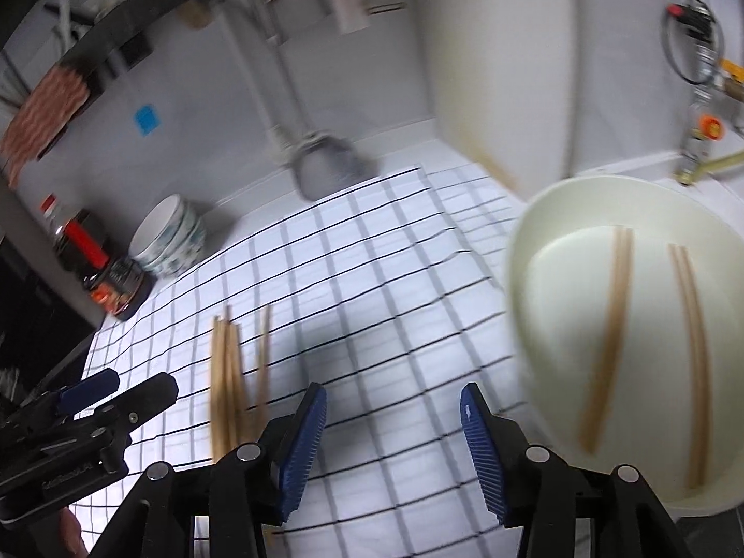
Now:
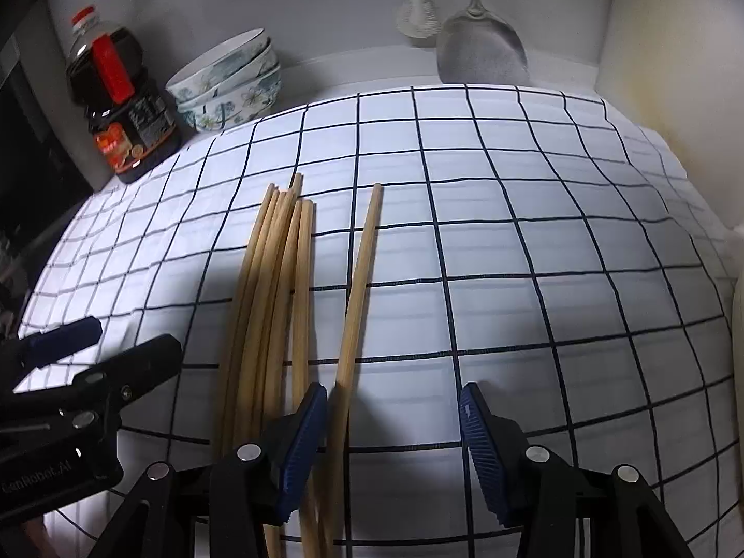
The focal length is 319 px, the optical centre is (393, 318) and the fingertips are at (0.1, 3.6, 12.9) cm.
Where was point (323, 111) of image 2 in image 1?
[233, 253]
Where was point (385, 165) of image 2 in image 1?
[273, 287]
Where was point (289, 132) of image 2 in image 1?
[217, 274]
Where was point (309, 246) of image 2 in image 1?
[239, 351]
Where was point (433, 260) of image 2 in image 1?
[296, 345]
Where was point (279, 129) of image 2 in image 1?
[210, 272]
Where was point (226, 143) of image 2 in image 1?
[182, 287]
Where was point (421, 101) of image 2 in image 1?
[289, 227]
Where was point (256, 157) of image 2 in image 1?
[202, 297]
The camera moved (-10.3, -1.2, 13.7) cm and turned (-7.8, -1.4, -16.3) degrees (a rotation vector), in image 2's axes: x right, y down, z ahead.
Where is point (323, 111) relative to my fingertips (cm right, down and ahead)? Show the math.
Same point in image 1: (233, 253)
Lens distortion: too large to triangulate
Estimated depth ≈ 22.7 cm
Right of the camera ≈ -6.0 cm
Down from the camera ≈ -17.8 cm
Offset = (right, down, depth) − fingertips = (-6.0, -17.8, 22.7) − (0.1, 3.6, 12.9) = (-6.1, -21.4, 9.8) cm
Between the fingers? no
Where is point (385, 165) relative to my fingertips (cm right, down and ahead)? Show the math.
Same point in image 1: (273, 287)
Lens distortion: too large to triangulate
Estimated depth ≈ 20.4 cm
Right of the camera ≈ -0.5 cm
Down from the camera ≈ -10.6 cm
Offset = (right, down, depth) − fingertips = (-0.5, -10.6, 20.4) − (0.1, 3.6, 12.9) = (-0.6, -14.2, 7.5) cm
Between the fingers? no
